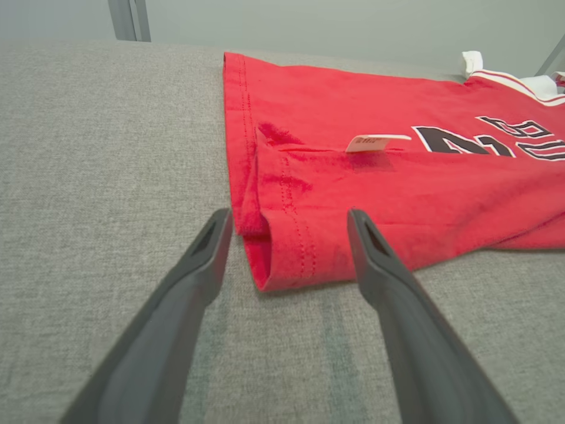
What's the length of the vector from the spot at pixel <469, 290> to the pale wall at <316, 23>? (Unit: metres) Leave out the unit.
0.582

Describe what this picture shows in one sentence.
A red garment with black and white lettering lies partly folded on a grey fabric-like surface, with two dark gripper fingers reaching in from the bottom.

Give me the range from the camera to the spot at pixel <325, 177>. (Unit: metres) Leave out the unit.
0.149

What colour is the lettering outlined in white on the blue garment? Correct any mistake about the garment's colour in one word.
Red

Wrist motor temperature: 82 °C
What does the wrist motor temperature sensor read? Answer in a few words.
82 °C

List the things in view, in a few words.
Garment, label, grey surface, gripper fingers, wall

Based on this photo, what's the distance between the spot at pixel <435, 110> and the spot at pixel <136, 149>? (Unit: metres) Leave out the unit.
0.235

Do you think the pale wall at <316, 23> or the spot at pixel <469, 290> is closer to the camera?
spot at pixel <469, 290>

